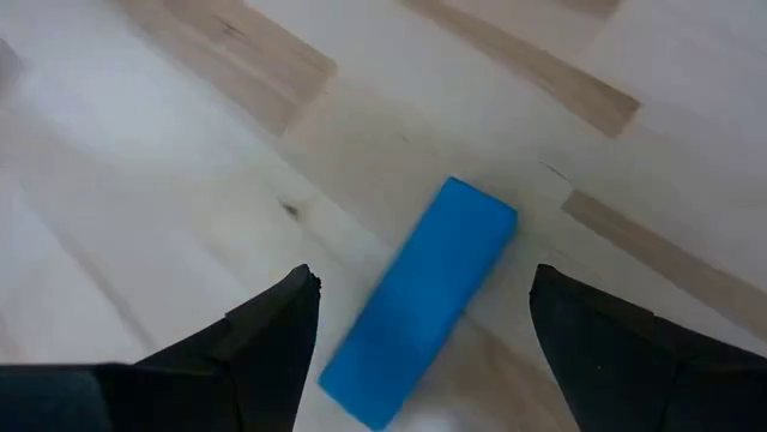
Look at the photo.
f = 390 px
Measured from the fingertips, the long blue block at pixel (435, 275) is 0.6 centimetres away.
